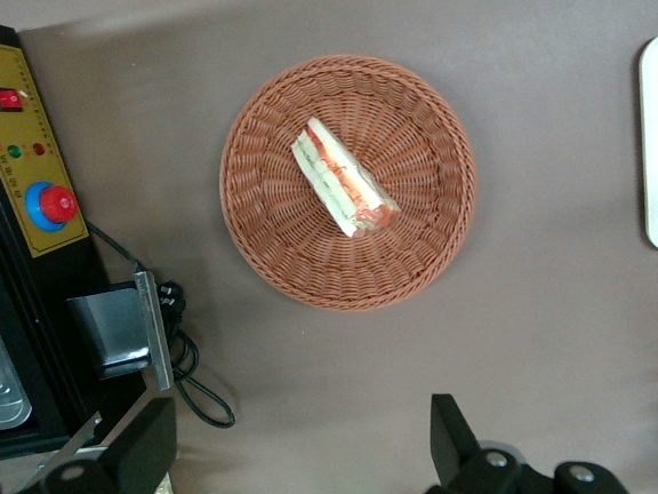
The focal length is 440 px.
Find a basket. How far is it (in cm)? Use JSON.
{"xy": [424, 150], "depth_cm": 53.3}
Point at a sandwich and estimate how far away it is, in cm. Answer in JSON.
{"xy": [342, 181], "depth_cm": 45.5}
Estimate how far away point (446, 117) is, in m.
0.480
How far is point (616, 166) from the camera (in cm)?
54.7
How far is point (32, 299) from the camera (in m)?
0.458
